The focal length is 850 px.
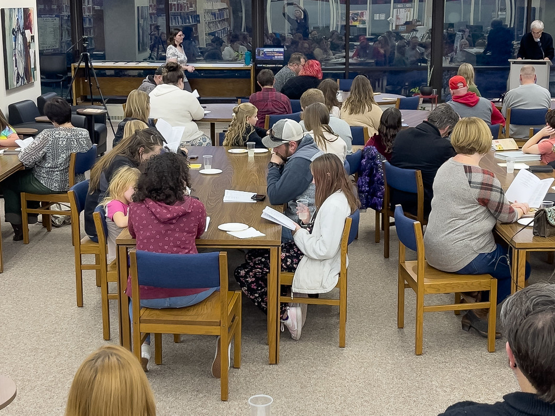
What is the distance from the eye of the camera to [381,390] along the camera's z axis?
13.3ft

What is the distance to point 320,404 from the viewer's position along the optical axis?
153 inches

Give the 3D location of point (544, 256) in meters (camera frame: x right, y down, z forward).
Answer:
(1.94, 0.35, 6.26)

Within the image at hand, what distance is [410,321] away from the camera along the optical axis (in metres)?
4.96

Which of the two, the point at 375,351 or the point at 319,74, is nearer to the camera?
the point at 375,351

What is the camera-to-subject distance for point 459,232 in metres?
4.39

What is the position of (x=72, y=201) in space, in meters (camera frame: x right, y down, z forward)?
(-1.20, -0.04, 4.92)

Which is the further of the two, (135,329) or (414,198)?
(414,198)

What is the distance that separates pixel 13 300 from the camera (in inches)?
206

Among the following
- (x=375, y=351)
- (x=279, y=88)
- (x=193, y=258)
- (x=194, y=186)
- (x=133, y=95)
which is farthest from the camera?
(x=279, y=88)

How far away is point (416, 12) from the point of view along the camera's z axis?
13.6 m

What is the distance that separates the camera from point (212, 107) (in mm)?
9710

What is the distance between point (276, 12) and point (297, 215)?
944 cm

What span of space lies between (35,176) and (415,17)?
28.9 feet

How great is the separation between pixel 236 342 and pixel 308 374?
0.39 metres

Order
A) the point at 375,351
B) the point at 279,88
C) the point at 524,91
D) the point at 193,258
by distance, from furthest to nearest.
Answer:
the point at 279,88
the point at 524,91
the point at 375,351
the point at 193,258

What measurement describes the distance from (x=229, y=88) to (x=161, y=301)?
9.87 metres

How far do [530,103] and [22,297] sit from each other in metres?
5.49

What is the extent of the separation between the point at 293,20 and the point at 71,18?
3574 millimetres

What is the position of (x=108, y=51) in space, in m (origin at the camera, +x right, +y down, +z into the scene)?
(-2.78, -2.58, 13.83)

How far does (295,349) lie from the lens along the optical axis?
14.9 feet

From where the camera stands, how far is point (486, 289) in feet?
14.5

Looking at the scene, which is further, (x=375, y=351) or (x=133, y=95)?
(x=133, y=95)
